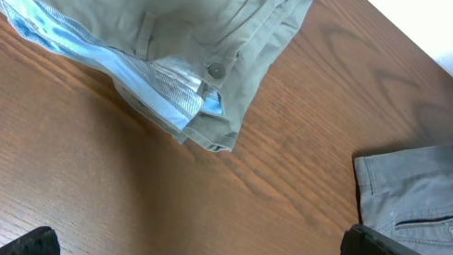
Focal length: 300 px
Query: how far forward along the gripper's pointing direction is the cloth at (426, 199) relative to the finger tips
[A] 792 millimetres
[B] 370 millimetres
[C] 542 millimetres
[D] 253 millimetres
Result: [D] 253 millimetres
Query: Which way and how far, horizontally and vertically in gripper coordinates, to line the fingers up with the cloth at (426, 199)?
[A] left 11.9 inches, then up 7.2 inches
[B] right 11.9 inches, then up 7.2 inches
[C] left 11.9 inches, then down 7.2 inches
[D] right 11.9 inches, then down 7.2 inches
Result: [D] right 11.9 inches, then down 7.2 inches
